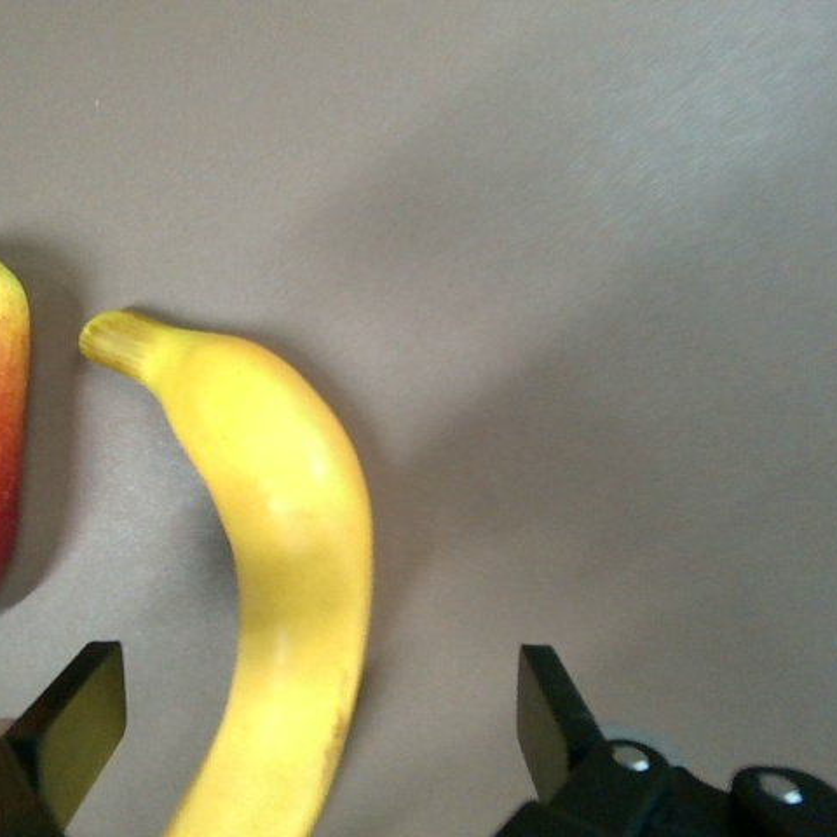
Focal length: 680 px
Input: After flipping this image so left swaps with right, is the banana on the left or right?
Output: right
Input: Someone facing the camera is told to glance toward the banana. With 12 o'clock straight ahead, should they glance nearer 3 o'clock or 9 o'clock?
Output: 3 o'clock
